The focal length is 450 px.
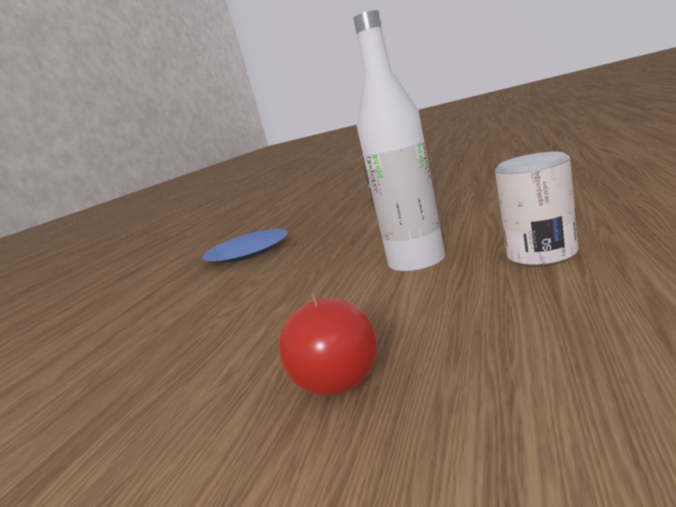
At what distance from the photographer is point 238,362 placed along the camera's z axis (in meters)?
0.451

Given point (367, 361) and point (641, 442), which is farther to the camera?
point (367, 361)

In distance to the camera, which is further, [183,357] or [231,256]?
[231,256]

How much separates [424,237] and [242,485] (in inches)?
13.96

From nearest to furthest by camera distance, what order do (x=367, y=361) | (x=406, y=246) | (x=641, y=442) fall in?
(x=641, y=442) < (x=367, y=361) < (x=406, y=246)

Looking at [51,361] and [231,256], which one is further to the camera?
[231,256]

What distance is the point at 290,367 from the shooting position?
0.338 m

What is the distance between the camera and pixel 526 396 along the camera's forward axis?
304 mm

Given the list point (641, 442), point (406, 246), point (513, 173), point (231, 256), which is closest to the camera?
point (641, 442)

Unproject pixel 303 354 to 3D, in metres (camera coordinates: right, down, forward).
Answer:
(-0.025, 0.073, 0.328)

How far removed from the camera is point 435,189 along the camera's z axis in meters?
0.965

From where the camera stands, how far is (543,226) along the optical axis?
0.467 meters

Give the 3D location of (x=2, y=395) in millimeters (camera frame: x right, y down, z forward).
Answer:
(-382, 162, 514)

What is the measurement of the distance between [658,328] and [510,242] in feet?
0.596

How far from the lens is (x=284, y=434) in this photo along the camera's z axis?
32.9 centimetres

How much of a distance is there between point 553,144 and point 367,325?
3.229 ft

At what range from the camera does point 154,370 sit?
0.480 meters

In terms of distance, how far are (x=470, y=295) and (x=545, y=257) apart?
0.093 meters

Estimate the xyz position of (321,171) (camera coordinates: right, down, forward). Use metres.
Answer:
(-0.065, -0.323, 1.769)

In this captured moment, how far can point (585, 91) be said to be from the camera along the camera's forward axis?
7.119 ft

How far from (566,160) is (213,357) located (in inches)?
16.34

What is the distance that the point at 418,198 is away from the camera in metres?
0.540

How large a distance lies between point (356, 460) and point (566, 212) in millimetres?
334
